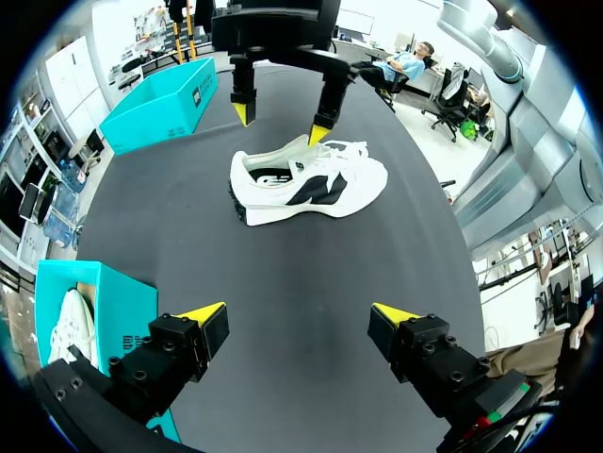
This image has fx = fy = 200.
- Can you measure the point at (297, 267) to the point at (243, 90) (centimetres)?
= 25.9
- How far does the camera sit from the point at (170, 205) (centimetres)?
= 33.6
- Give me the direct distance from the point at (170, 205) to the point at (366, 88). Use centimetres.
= 86.4
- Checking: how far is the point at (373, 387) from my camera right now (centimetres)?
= 22.8
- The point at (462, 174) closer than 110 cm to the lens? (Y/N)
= N
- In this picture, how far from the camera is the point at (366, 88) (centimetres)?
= 67.0
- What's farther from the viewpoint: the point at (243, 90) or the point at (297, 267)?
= point at (297, 267)
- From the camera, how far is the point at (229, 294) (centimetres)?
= 27.8
